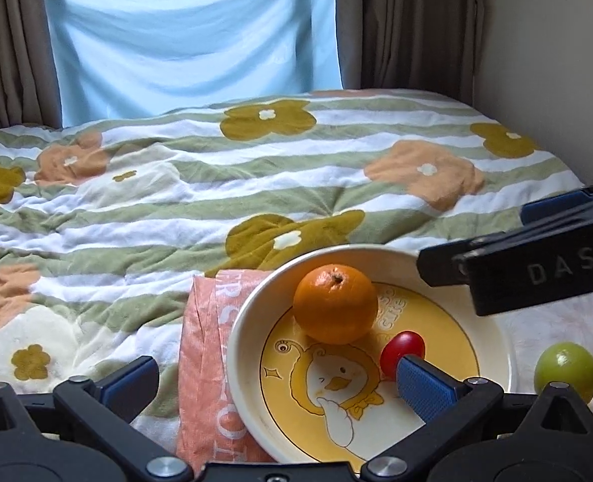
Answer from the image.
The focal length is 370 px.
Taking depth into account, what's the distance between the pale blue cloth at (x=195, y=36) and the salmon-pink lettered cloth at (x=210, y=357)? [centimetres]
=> 135.3 cm.
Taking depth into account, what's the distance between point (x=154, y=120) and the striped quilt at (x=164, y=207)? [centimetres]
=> 44.1 cm.
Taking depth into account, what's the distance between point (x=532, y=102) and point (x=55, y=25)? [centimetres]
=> 175.8 cm.
